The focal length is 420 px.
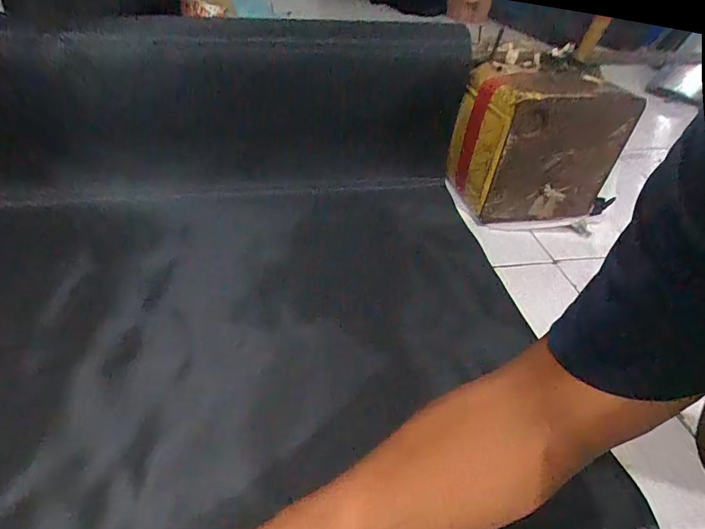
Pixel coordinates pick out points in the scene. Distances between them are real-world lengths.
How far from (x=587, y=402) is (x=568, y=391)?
1.2 centimetres

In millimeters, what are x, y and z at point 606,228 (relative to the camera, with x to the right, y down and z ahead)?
(476, -68, 785)

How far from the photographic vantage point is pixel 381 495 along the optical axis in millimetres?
293

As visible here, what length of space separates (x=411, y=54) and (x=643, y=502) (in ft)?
2.15

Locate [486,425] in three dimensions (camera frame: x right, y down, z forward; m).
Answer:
(0.093, 0.112, 0.291)

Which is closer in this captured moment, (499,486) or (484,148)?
(499,486)

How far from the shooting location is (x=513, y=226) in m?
0.77

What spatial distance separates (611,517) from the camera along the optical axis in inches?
16.01

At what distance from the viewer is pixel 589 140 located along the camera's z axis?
28.30 inches

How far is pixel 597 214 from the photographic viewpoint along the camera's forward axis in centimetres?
80.8

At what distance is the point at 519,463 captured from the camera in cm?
28.3

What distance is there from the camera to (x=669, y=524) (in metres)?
0.44

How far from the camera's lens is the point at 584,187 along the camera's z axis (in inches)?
30.22

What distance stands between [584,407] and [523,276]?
17.94 inches

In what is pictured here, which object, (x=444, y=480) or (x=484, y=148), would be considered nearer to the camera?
(x=444, y=480)

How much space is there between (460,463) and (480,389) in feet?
0.17

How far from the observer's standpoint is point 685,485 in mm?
455

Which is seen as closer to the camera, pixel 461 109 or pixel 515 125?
pixel 515 125

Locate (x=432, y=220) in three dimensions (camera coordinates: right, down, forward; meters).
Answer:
(0.136, -0.075, 0.711)

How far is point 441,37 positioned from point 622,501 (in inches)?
26.39

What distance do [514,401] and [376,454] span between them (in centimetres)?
10.7

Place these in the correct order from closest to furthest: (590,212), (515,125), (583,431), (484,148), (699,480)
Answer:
1. (583,431)
2. (699,480)
3. (515,125)
4. (484,148)
5. (590,212)

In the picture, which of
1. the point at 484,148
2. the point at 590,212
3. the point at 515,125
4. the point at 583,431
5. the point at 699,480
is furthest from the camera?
the point at 590,212
